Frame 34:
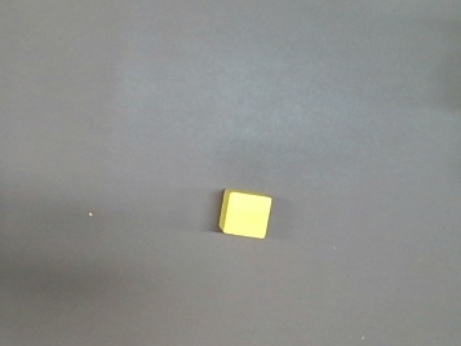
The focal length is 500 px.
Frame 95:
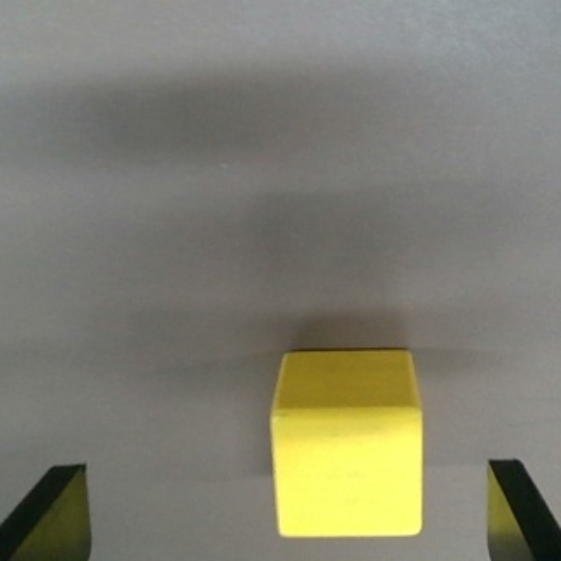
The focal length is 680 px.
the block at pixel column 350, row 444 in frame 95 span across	5.1cm
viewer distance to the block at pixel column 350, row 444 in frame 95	22.5cm
